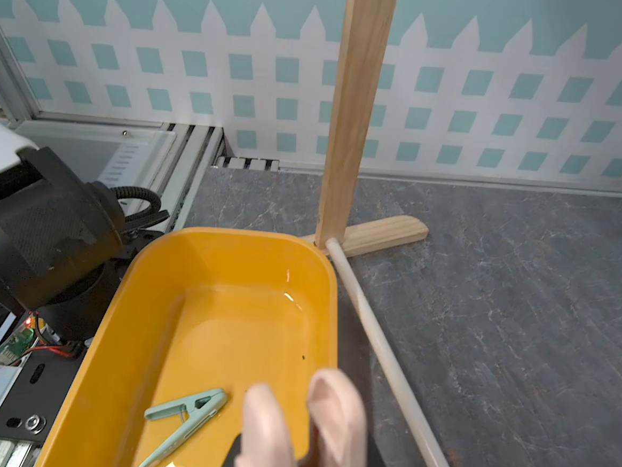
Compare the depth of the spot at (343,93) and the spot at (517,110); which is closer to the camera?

the spot at (343,93)

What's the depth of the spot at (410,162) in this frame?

about 55.4 cm

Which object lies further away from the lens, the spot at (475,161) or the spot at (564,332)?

the spot at (475,161)

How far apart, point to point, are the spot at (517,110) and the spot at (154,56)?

about 47.7 cm

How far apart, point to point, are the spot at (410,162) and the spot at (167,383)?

about 43.8 cm

